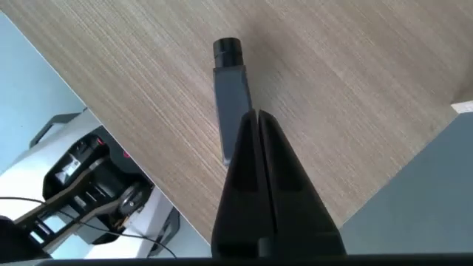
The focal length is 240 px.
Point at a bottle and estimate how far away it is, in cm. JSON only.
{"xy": [230, 88], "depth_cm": 23.0}
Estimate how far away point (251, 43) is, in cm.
29.7
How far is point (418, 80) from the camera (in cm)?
29.0
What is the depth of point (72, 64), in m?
0.30
